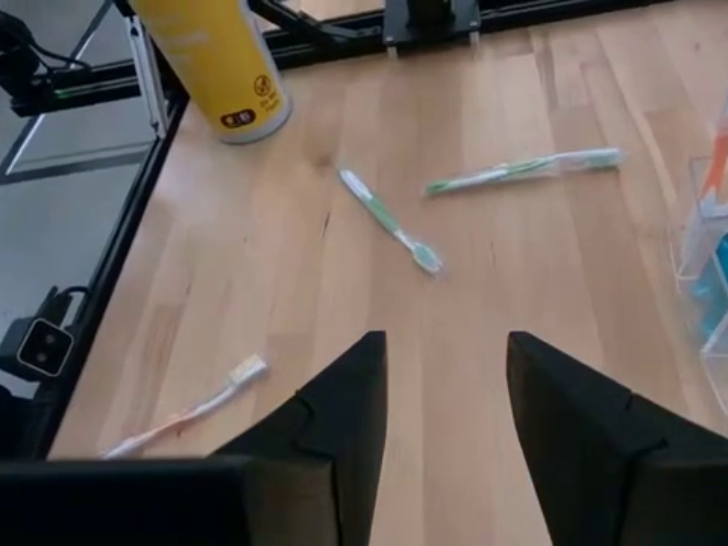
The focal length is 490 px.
Input: What's the depth of the toothbrush at [428, 260] in this frame? (in cm) Return JSON.
Output: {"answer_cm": 44.6}
